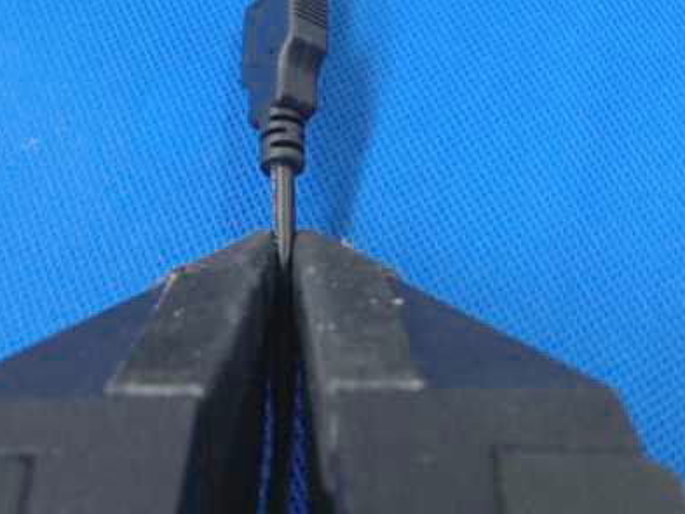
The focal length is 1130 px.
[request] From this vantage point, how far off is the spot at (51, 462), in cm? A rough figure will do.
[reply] roughly 8 centimeters
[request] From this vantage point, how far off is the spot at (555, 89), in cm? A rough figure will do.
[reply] roughly 18 centimeters
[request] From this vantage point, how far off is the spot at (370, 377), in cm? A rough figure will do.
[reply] roughly 10 centimeters
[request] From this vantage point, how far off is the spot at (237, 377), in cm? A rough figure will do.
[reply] roughly 11 centimeters
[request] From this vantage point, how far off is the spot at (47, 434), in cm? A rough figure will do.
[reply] roughly 9 centimeters
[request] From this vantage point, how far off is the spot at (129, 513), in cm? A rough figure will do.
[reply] roughly 8 centimeters
